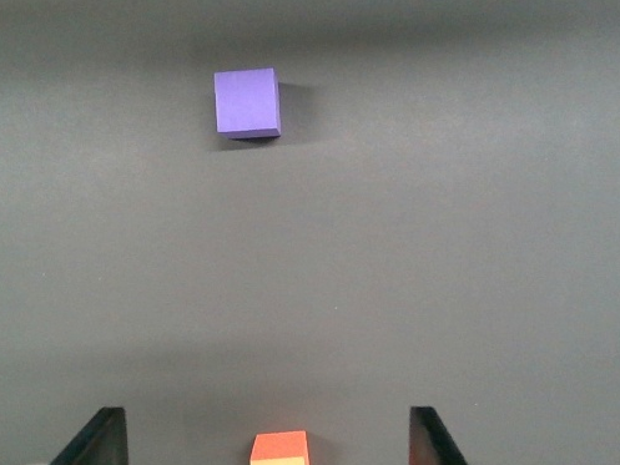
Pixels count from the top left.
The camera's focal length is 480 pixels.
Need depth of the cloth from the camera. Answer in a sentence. No cloth in view, so I can't say.
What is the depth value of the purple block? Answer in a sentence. It's roughly 49.2cm from the lens.
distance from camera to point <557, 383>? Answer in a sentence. It's roughly 56.4cm from the lens.
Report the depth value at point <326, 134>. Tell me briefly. 54.9cm, roughly.
